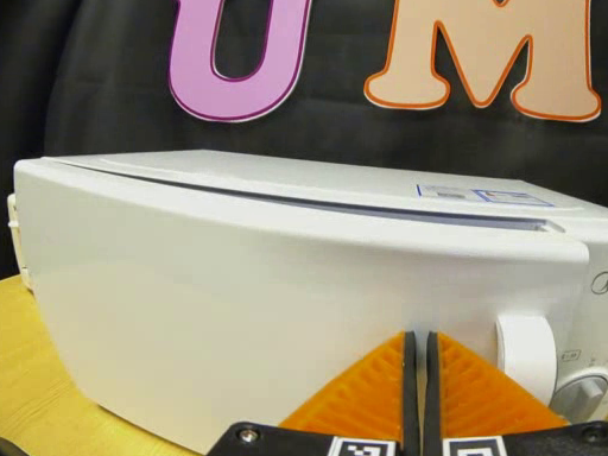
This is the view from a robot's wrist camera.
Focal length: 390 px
Input: Can you tell how far the raised vertical handle at (529, 350) is from the camera? I need it in cm. Just the number.
Output: 11.9
Input: So which is further, the spot at pixel (170, 293) or the spot at pixel (483, 263)?
Output: spot at pixel (170, 293)
Input: Where along the depth axis is the microwave oven at (327, 290), counting from the camera? I need it in cm. Just the number.
Output: 15.0
Input: At what distance from the camera does the dial at (583, 393) appear? I need it in cm. Just the number.
Output: 13.5
Input: Which is farther from the spot the photo was taken from, the spot at pixel (525, 100) or the spot at pixel (206, 8)?
Output: spot at pixel (206, 8)
Input: Length of the straight line joining the raised vertical handle at (529, 350) and the microwave oven at (327, 290)? I need it in cm. Just the number.
Output: 8.3
Input: Could you tell me how far apart the spot at pixel (525, 100) and the spot at pixel (483, 263) really are? I need it in cm. Just the number.
Output: 39.6
Input: Which has the larger distance to the camera, the spot at pixel (432, 249) or the spot at pixel (190, 65)?
Output: spot at pixel (190, 65)
